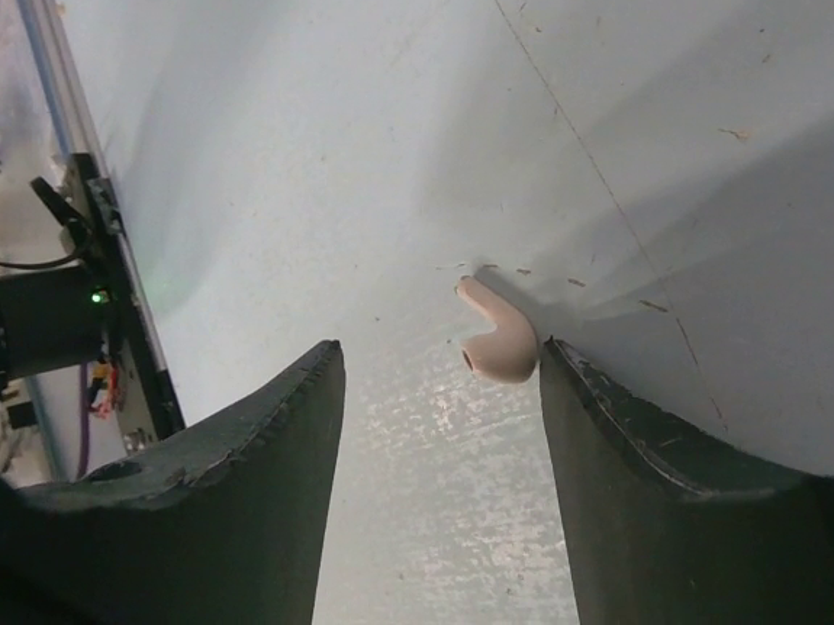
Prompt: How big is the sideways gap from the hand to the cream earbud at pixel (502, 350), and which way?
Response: right: 15 mm

